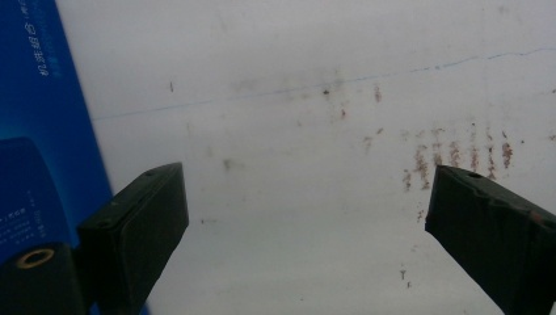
The distance between the lens and the box at column 46, row 112 is 14.2 centimeters.
The Euclidean distance from the box at column 46, row 112 to the spot at column 150, row 197 measures 11.2 centimeters.
The distance from the camera to the spot at column 479, row 66 is 17.3 centimeters.
